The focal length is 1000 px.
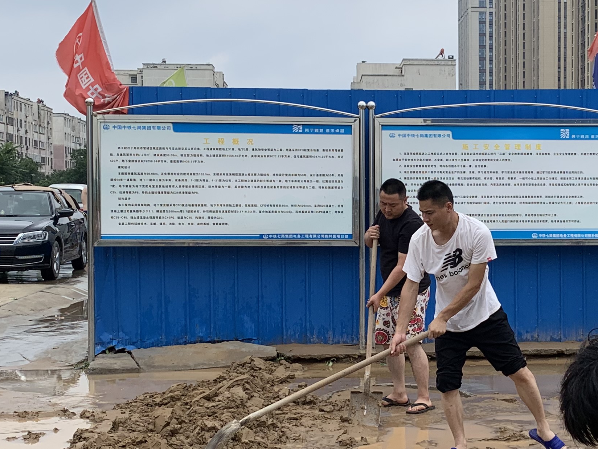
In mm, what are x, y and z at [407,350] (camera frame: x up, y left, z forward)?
(-948, -824, 7495)

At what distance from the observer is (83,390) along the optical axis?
8.39 metres

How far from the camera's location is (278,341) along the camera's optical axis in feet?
30.9

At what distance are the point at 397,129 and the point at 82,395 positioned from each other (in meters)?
3.60

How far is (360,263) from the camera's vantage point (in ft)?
30.4

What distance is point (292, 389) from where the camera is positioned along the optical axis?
786 cm

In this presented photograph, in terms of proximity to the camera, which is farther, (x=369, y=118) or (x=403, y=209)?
(x=369, y=118)

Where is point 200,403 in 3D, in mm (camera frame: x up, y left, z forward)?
(-1258, 676, 7186)

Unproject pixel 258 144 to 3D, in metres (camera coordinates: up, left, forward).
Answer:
(0.73, 0.35, 9.32)

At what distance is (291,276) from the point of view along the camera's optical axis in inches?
372

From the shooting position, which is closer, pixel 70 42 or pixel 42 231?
pixel 70 42

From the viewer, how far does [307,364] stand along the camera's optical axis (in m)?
9.11

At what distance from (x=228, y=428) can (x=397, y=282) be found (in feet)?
6.47

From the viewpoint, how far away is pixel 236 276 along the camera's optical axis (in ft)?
31.0

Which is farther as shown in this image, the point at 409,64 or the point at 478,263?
the point at 409,64

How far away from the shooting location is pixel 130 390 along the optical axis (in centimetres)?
830

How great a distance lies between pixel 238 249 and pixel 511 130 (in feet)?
9.11

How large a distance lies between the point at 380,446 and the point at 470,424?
833mm

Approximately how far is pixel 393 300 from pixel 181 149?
2648 mm

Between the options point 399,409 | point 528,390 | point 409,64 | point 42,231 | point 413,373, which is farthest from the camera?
point 409,64

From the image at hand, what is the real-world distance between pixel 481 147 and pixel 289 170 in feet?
5.90

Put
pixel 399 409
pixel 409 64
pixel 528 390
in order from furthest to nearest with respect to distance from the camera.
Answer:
pixel 409 64, pixel 399 409, pixel 528 390

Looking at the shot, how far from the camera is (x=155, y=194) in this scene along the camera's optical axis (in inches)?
368
